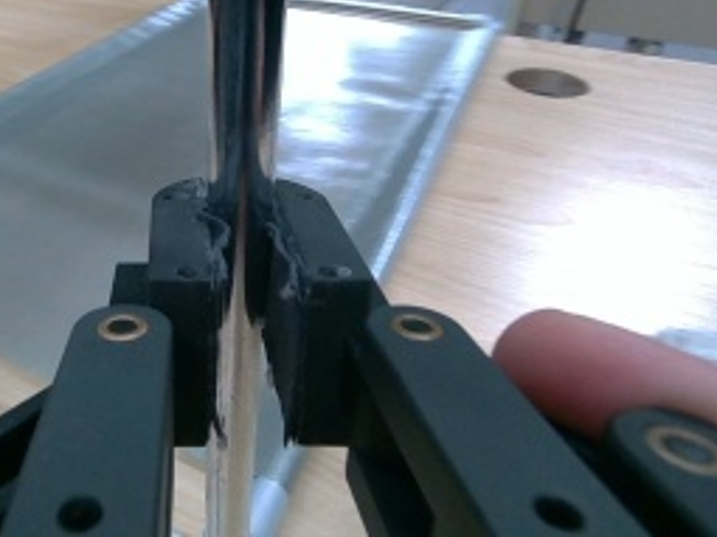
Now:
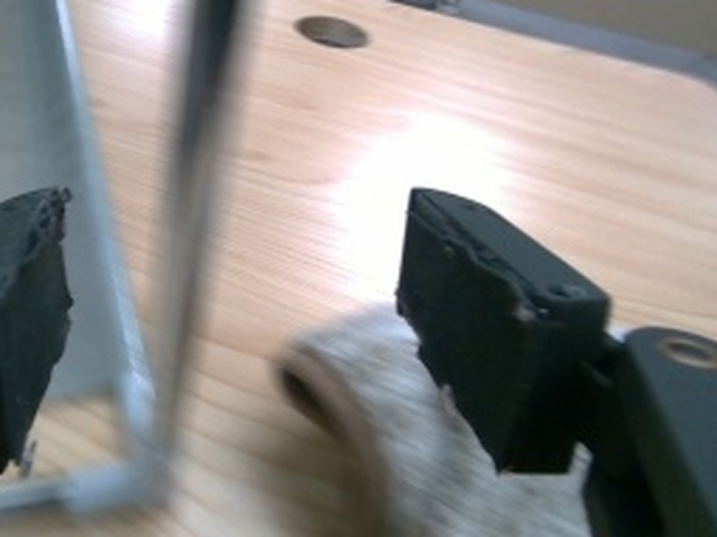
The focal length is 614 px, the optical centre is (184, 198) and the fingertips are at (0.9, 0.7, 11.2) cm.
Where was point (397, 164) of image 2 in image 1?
[642, 205]
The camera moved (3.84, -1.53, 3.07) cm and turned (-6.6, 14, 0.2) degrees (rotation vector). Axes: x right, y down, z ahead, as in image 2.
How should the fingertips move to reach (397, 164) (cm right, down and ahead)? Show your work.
Match in image 1: (642, 205)
Lens distortion: too large to triangulate
Estimated depth ≈ 29.6 cm
Right of the camera = (x - centre x) × depth / focal length = (397 - 184) × 29.6 / 614 = 10.3 cm
Down from the camera = (y - centre y) × depth / focal length = (164 - 198) × 29.6 / 614 = -1.6 cm
Offset = (right, down, depth) - fingertips = (10.3, -1.6, 29.6) - (0.9, 0.7, 11.2) = (9.4, -2.3, 18.4) cm
Would closing now pinch that exact spot? no
